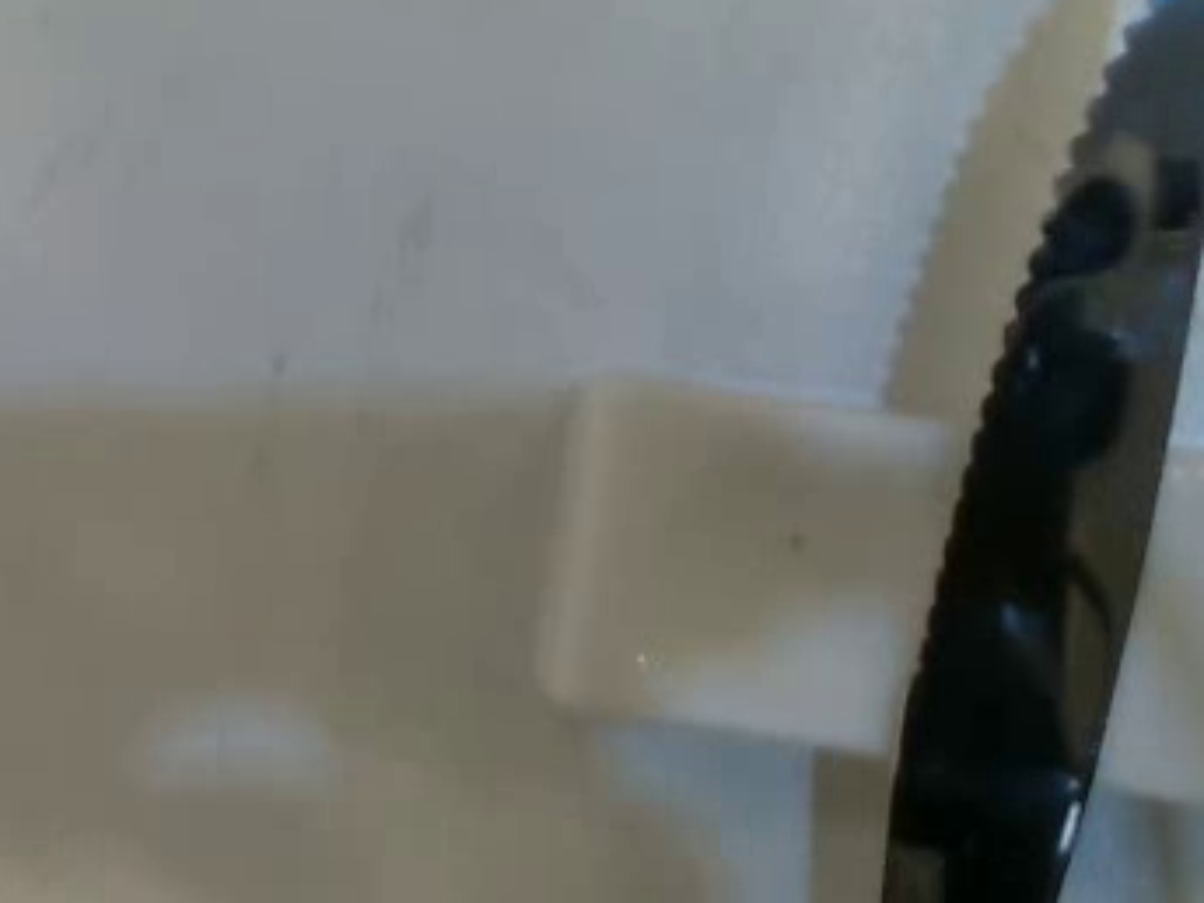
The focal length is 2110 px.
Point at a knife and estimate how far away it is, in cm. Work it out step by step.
Position in the image: (1009, 691)
Endpoints: (924, 644), (1111, 688)
Apparent span = √((1111 − 924)² + (688 − 644)²) = 192 px
Actual span ≈ 1.6 cm
Distance from the camera = focal length × actual span / apparent span = 2110 × 1.6 / 192 = 17.6 cm
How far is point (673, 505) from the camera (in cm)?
19.4
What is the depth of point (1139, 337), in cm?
18.0
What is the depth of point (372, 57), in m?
0.206
